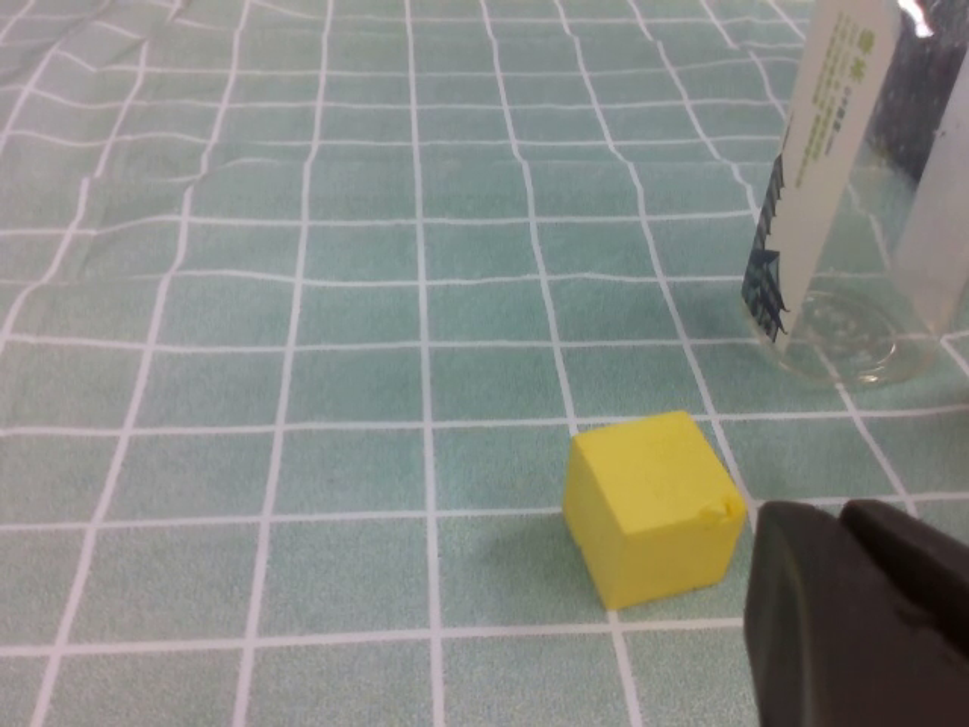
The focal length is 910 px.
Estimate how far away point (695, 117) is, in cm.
46.8
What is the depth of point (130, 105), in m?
0.459
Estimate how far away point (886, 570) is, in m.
0.091
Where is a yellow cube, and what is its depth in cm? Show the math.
Location: (651, 508)
Edge pixels: (632, 421), (676, 594)
Size in the image = sqrt((676 - 632)^2 + (594 - 421)^2) = 179 px
Real size ≈ 4.8 cm
Depth = focal length * real size / size in the image = 910 * 4.8 / 179 = 24.4 cm
